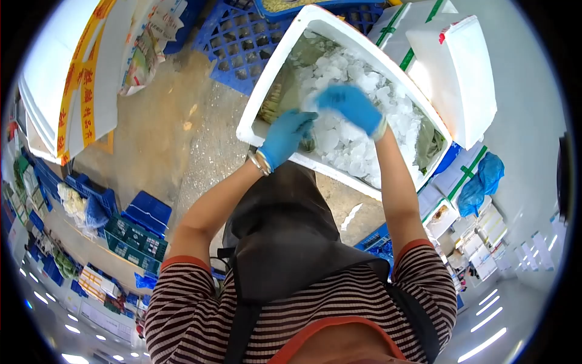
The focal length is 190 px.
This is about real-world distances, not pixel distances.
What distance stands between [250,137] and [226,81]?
687 millimetres

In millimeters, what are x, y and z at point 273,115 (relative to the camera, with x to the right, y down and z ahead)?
(-42, -197, 540)

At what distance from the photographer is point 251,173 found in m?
0.365

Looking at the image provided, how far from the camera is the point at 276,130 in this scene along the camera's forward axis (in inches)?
14.15

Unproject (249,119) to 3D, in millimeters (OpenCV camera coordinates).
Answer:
(-91, -146, 427)

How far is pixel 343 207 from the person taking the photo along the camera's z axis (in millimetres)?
1739

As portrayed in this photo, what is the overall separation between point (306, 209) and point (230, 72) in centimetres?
85.1

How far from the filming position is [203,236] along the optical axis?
0.315 m

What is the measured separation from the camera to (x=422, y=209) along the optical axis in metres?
1.154

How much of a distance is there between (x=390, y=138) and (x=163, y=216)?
1.840m

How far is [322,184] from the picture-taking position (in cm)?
157.7

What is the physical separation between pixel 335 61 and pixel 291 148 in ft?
0.979

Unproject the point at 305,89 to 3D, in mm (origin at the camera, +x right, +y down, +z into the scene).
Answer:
(48, -235, 440)

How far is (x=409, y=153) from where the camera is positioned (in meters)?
0.523

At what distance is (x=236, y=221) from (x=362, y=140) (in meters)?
0.422

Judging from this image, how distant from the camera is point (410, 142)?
0.511 meters

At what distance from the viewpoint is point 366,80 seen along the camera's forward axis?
1.399 ft

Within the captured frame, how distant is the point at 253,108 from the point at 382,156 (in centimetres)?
30.4
